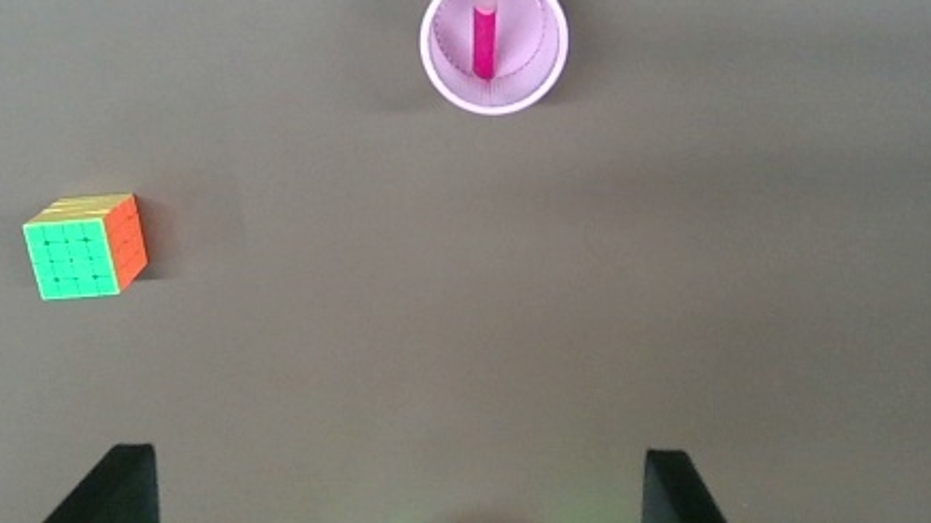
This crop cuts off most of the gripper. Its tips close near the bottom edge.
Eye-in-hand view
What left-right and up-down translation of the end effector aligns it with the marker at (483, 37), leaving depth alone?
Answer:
3.0 centimetres right / 12.8 centimetres up
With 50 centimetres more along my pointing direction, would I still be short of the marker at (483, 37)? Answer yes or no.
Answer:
no
